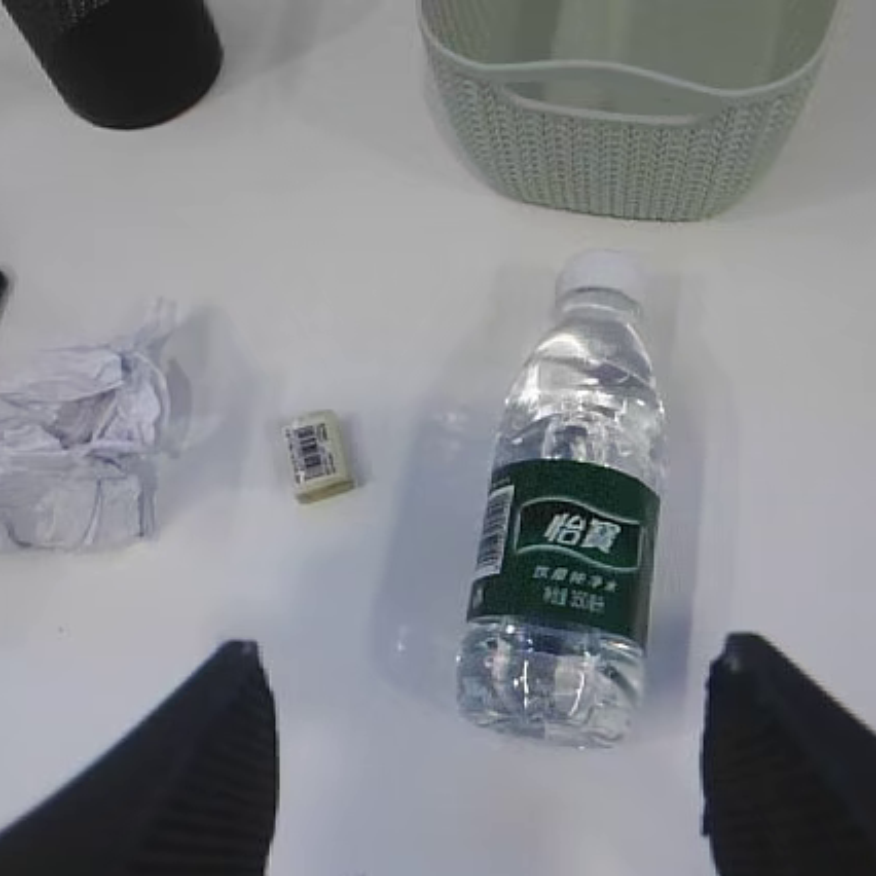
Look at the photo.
**image from the wrist: is it up or down to get on the green woven basket at column 622, row 114**
Up

**Please find the distance between the green label at column 570, row 517 and the gripper's fingertips.**
About 20.1 cm

**left or right of the jaws: the green woven basket at column 622, row 114**
Right

**If the end effector travels 15 cm straight along where it's pointed, does it stop short of the green woven basket at column 622, row 114?**
Yes

